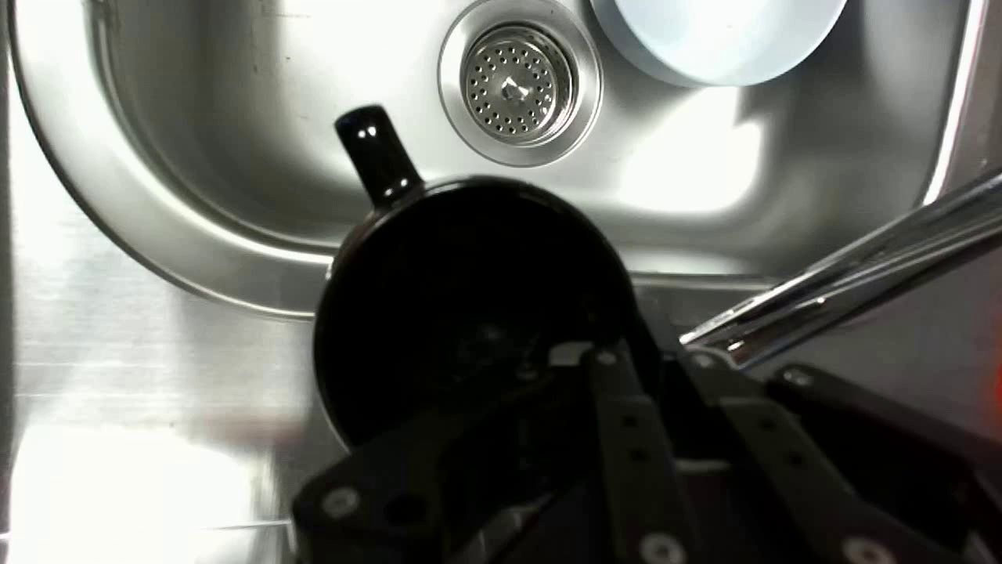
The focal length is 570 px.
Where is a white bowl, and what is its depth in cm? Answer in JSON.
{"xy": [720, 39], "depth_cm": 43.0}
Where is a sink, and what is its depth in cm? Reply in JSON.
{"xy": [156, 218], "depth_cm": 22.3}
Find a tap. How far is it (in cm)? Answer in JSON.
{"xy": [846, 270], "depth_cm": 27.5}
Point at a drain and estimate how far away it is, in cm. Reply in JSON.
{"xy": [513, 85], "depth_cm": 41.8}
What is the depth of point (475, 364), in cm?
19.7
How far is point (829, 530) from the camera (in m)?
0.073
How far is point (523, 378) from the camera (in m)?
0.116
